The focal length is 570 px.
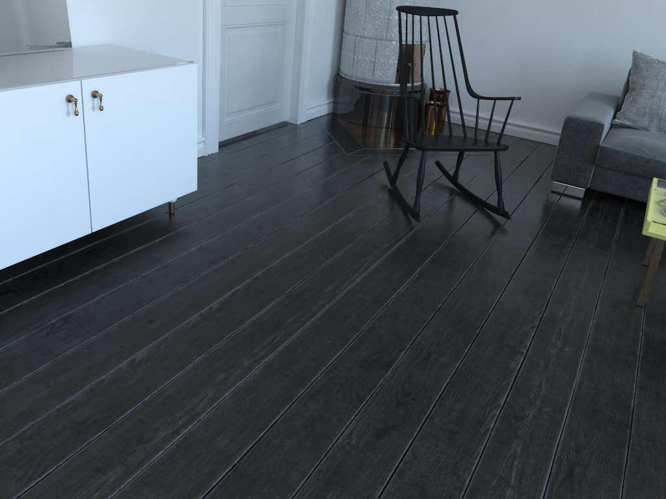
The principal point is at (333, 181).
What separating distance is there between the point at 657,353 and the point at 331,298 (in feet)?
3.91

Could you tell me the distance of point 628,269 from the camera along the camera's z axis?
8.71 feet

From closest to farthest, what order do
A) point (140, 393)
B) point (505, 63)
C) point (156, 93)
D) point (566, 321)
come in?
point (140, 393) → point (566, 321) → point (156, 93) → point (505, 63)

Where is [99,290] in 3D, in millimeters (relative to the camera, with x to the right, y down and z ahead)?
(-863, 403, 2120)

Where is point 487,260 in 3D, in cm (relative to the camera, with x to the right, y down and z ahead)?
(70, 36, 261)

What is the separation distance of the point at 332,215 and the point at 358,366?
116cm

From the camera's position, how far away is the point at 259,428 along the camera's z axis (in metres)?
1.57

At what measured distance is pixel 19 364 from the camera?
5.65 feet

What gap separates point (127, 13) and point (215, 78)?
29.1 inches

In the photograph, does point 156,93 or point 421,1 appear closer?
point 156,93

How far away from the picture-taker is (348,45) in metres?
4.53

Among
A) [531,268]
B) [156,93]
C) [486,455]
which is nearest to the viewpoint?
[486,455]

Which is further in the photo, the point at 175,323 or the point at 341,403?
the point at 175,323

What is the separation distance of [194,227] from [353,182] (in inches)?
42.1

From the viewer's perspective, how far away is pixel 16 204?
1961mm

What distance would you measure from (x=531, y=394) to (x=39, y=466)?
139 centimetres

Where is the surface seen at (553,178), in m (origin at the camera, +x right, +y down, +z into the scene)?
(1.34, -0.02, 3.49)

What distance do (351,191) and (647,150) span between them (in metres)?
1.68

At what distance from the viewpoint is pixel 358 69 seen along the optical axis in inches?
177

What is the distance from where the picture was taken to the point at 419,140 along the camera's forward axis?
3.03m

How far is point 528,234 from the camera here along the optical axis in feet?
9.57

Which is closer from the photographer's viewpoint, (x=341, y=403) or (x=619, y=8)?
(x=341, y=403)

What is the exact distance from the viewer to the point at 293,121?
4453 mm
